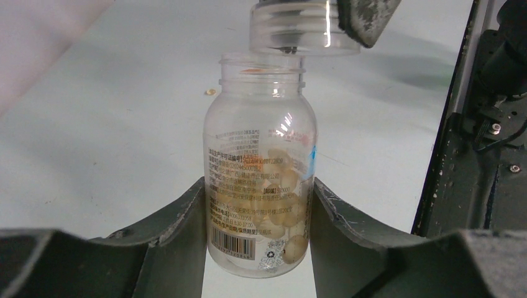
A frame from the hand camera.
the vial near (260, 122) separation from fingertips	58 mm
